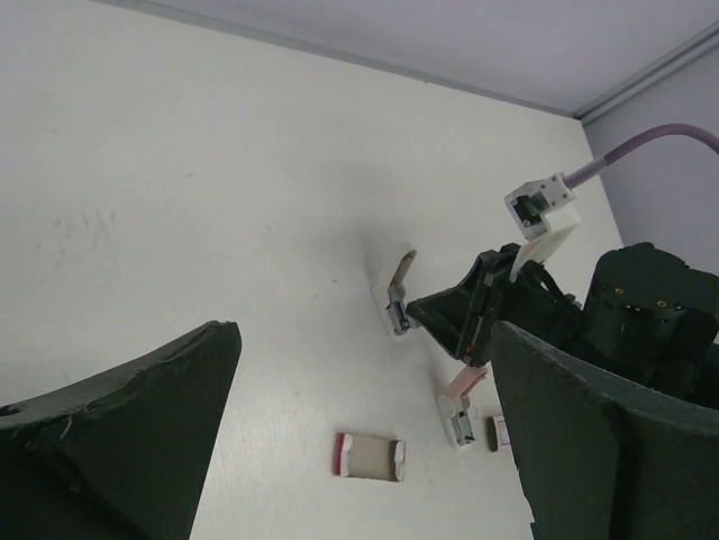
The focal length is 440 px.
Operator: I'm trying to tell which is farther from the camera, the point at (279, 215) or the point at (642, 439).
Robot: the point at (279, 215)
Operator: I'm trying to tell which is farther from the camera, the point at (308, 266) or the point at (683, 398).
Robot: the point at (308, 266)
Operator: I'm trying to tell which is farther from the camera, the point at (594, 407) or the point at (418, 102).
Robot: the point at (418, 102)
Operator: What is the direct line distance between the point at (683, 398) and the point at (642, 439)? Use mm.
Robot: 254 mm
Operator: How far from the camera would you say the point at (608, 502) is? Use mm.
Robot: 76 mm
Operator: How far apart are the point at (418, 102) and the point at (594, 407) in real space, point to point? Use mm.
Robot: 598 mm
Operator: Please compute the straight-line distance between the point at (308, 266) and the point at (279, 215). Use mm.
Robot: 60 mm
